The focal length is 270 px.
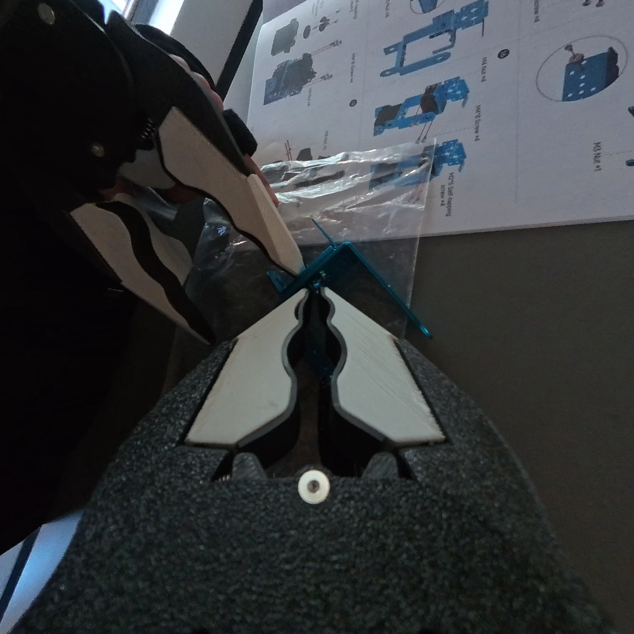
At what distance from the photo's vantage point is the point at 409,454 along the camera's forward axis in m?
0.061

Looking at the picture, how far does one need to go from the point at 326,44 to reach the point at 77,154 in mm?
190

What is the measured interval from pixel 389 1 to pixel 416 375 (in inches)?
9.88

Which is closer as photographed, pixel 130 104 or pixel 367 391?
pixel 367 391

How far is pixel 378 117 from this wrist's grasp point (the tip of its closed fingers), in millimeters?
123

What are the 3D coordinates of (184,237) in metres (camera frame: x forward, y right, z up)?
(0.237, -0.118, 0.071)

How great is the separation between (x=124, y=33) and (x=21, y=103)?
0.181 feet

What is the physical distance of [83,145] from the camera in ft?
0.397

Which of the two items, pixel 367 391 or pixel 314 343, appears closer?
pixel 367 391

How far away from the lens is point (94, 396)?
9.82 inches

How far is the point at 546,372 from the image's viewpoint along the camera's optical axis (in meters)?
0.117

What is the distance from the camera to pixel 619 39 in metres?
0.124

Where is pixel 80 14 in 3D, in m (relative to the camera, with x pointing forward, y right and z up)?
(0.102, -0.090, 0.116)

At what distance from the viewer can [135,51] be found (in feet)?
0.357

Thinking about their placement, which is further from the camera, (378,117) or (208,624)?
(378,117)

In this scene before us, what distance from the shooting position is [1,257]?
174 millimetres

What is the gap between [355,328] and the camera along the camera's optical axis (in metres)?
0.102

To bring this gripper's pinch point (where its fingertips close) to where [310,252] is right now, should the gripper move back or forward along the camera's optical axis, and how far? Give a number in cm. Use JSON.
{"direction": "forward", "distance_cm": 2.6}

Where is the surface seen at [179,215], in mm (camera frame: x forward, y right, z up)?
(245, -127, 93)

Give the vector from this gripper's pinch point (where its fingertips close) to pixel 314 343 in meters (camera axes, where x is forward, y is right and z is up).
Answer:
(0.010, -0.001, -0.031)

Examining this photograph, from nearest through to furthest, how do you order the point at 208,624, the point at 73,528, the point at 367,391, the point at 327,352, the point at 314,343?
the point at 208,624 → the point at 367,391 → the point at 327,352 → the point at 314,343 → the point at 73,528

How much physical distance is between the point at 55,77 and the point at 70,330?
18.2cm

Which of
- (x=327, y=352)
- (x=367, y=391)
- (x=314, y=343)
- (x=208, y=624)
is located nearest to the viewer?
(x=208, y=624)

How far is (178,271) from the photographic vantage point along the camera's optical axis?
185 millimetres

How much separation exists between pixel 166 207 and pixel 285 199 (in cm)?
13.0

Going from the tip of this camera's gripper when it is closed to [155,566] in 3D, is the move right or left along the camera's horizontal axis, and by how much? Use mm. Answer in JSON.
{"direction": "left", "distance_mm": 25}

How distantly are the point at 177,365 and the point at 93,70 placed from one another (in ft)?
0.579
